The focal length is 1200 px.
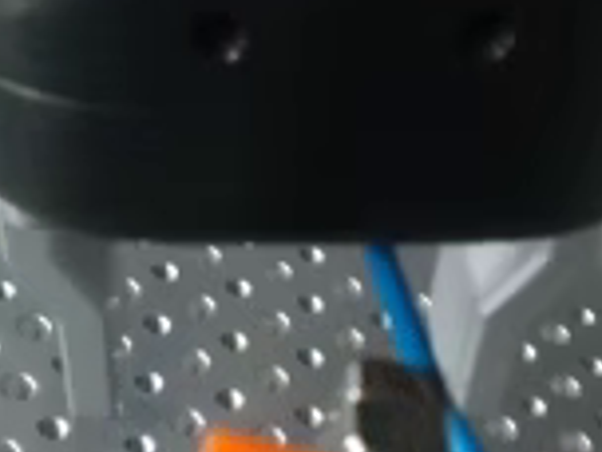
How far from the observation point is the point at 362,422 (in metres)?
0.065

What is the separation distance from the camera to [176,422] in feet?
0.916

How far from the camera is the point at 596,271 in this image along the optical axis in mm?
364

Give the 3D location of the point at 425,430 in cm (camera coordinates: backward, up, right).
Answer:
(-6.6, -1.1, 0.7)

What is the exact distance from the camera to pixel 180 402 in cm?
28.1

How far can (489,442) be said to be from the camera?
300mm

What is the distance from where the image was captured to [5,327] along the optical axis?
283 mm

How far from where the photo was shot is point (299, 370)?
29.9 cm

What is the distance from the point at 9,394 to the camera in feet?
0.896

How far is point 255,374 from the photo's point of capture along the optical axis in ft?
0.967
